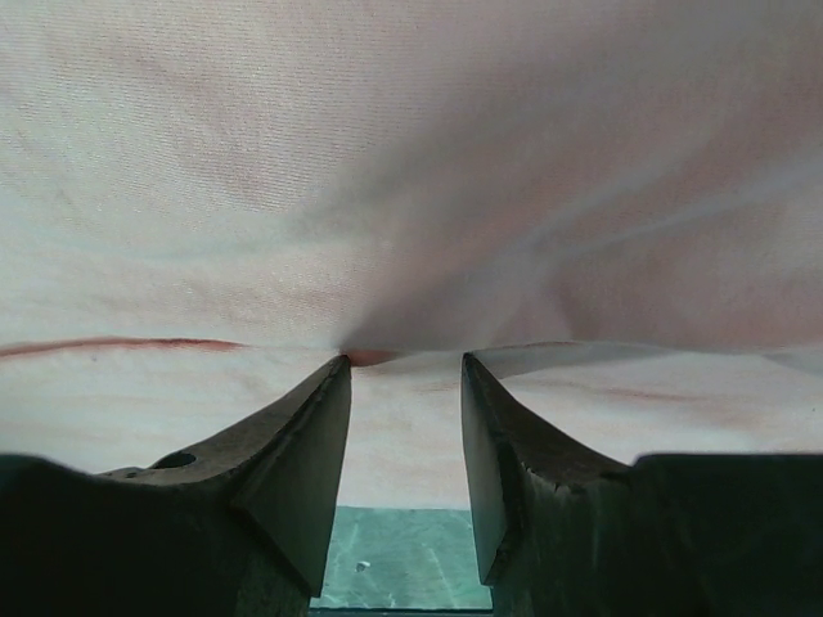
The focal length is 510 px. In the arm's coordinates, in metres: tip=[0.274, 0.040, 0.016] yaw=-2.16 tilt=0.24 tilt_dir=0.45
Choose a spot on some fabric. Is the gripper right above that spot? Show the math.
Fabric: pixel (252, 189)
Spot straight below the gripper: (406, 359)
Gap right in the image ≈ -0.035 m
Gap up in the image ≈ 0.055 m
Image right, in the arm's axes = (cos(yaw), sin(yaw)) = (cos(-2.16), sin(-2.16)) = (-0.556, -0.831)
Image up, in the arm's axes = (-sin(yaw), cos(yaw)) = (0.831, -0.556)
Move = gap right * image right + gap up * image up = -0.035 * (-0.556, -0.831) + 0.055 * (0.831, -0.556) = (0.065, -0.001) m
Target = tip + move = (0.274, 0.040) + (0.065, -0.001) = (0.339, 0.039) m
Length of the move = sqrt(0.065^2 + (-0.001)^2) = 0.065 m
Lined up (within 0.02 m)? 0.065 >= 0.02, so no
